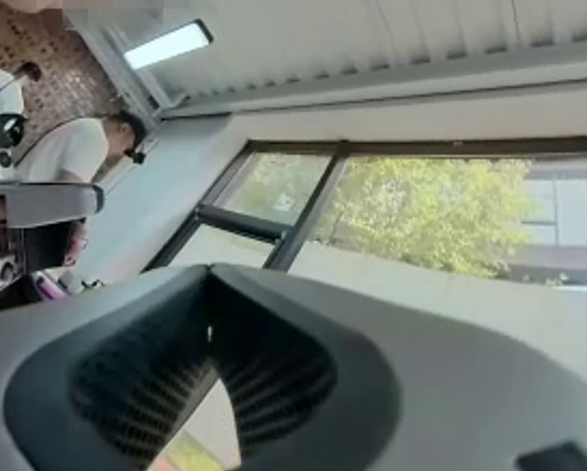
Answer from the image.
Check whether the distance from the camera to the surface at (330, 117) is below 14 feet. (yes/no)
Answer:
yes
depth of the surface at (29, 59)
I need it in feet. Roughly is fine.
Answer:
8 feet
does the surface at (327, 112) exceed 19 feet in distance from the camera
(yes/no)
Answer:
no
